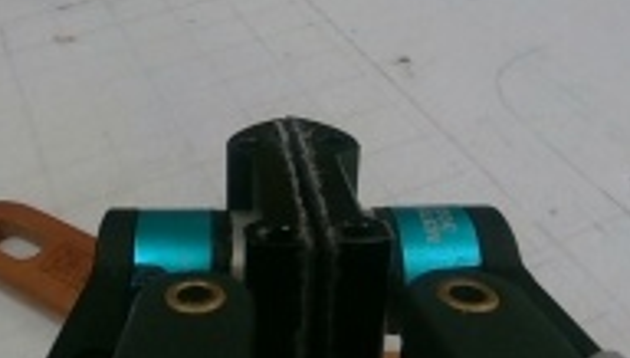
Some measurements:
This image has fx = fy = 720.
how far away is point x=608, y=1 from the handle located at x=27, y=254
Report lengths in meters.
Looks like 0.243m.
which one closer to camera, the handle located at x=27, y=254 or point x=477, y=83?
The handle located at x=27, y=254 is closest.
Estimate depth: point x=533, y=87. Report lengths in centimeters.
Somewhere near 25.8cm.
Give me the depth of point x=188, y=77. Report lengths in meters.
0.263m.
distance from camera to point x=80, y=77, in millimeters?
Around 263mm.
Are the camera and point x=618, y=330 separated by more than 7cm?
Yes
